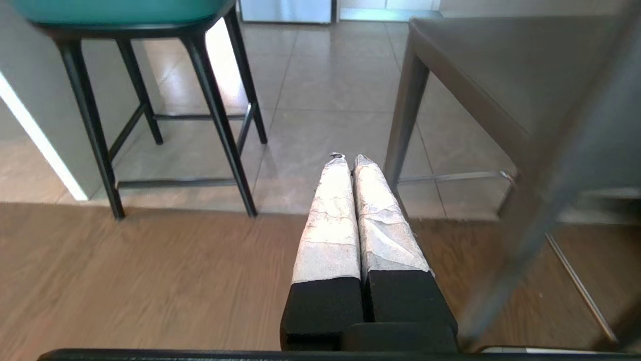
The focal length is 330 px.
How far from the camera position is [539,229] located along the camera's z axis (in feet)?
1.131

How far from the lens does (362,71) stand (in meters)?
1.732

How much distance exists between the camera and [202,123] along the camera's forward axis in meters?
1.351

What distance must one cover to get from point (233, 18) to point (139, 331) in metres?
0.826

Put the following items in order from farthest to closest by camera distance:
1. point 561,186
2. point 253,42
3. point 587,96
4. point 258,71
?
point 253,42 > point 258,71 > point 561,186 > point 587,96

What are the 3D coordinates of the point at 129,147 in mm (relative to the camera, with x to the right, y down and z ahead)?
(-725, -141, 1218)

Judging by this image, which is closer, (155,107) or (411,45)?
(411,45)

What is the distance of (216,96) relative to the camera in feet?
2.476

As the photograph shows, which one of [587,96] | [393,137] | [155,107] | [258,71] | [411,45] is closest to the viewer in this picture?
[587,96]

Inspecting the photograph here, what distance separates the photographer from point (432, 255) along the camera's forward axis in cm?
89.8

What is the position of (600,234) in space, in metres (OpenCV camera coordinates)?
(0.825, 0.148, 0.951)

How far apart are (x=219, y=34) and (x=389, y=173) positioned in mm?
1787

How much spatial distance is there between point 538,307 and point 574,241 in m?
0.280

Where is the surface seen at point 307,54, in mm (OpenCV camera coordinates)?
(-85, -753, 1883)

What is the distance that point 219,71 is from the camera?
5.600 ft

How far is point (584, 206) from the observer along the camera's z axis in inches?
40.58

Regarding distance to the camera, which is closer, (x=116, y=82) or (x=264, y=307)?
(x=264, y=307)

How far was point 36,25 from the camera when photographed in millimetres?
605

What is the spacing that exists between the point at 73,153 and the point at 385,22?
6.885ft

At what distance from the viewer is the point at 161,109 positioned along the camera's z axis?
1.429m

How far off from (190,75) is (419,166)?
4.118ft

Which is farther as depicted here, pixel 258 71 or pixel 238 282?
pixel 258 71

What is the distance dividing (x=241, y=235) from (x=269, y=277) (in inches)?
6.43
